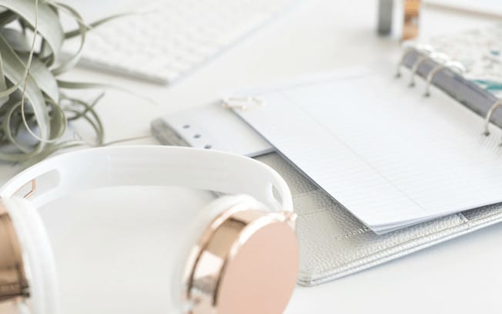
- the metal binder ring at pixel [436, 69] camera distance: 643 millimeters.
